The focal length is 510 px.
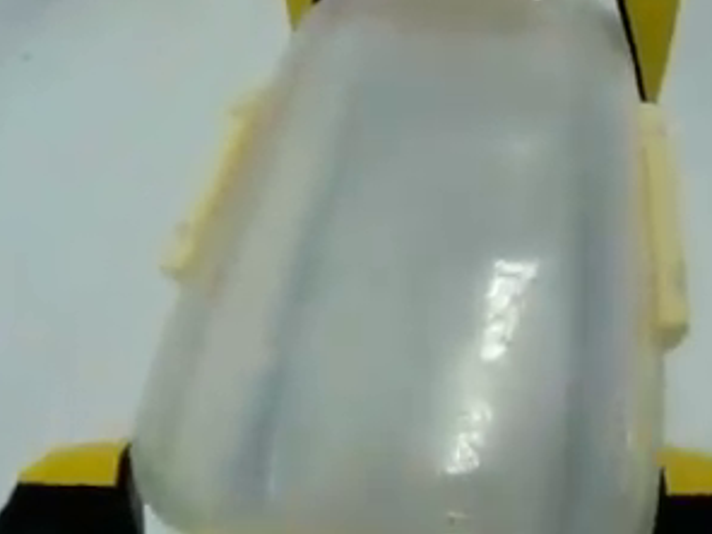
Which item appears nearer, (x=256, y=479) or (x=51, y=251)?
(x=256, y=479)

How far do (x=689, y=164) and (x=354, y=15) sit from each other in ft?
0.51

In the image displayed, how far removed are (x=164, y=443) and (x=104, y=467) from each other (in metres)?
0.01

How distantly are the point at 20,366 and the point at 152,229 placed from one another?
0.320 ft

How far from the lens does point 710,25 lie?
21.8 centimetres

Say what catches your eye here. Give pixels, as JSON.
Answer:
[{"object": "clear plastic container", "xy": [424, 292]}]

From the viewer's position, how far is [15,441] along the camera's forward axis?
186 millimetres

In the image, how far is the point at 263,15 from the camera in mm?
289

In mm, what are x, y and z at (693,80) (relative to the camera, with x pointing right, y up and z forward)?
(171, 91, 203)

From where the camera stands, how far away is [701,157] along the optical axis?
0.600ft

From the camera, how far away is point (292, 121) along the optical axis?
0.13 meters

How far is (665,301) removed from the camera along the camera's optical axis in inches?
3.48

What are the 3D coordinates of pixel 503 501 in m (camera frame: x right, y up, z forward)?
(0.025, -0.042, 0.081)

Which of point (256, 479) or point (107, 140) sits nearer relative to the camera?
point (256, 479)

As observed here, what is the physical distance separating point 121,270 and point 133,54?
17.5 cm

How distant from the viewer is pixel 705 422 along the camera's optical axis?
0.14m

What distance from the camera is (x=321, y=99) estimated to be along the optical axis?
12.7cm

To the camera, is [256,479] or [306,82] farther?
[306,82]
